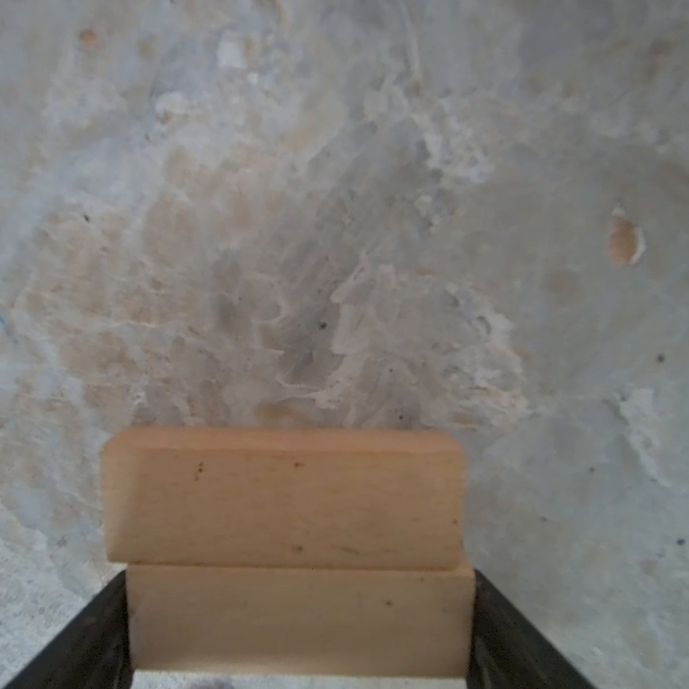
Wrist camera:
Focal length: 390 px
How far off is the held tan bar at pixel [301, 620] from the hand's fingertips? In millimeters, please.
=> 13
